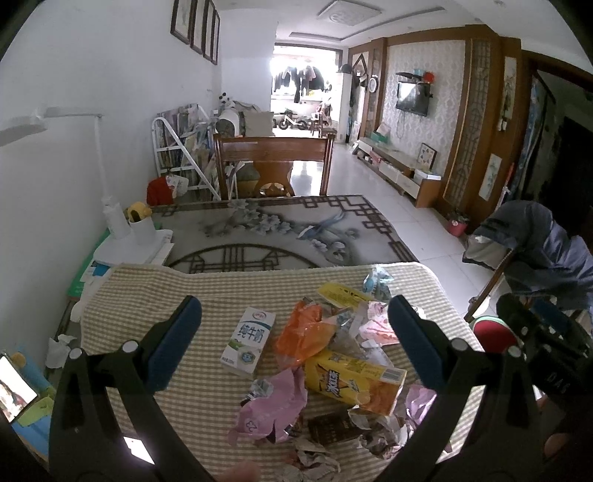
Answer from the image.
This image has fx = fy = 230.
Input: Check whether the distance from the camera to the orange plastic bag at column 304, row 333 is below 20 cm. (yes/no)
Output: no
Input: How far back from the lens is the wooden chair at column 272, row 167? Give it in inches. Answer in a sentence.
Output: The estimated depth of the wooden chair at column 272, row 167 from the camera is 30.0 in.
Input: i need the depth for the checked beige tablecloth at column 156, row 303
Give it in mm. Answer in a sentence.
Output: Measured from the camera, the checked beige tablecloth at column 156, row 303 is 351 mm away.
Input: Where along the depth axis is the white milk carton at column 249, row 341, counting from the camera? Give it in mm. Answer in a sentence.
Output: Seen from the camera, the white milk carton at column 249, row 341 lies at a depth of 301 mm.
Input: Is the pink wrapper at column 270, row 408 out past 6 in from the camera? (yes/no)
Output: yes
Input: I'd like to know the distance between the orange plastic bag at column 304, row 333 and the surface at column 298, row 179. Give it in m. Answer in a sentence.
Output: The estimated distance from the surface at column 298, row 179 to the orange plastic bag at column 304, row 333 is 2.708 m.
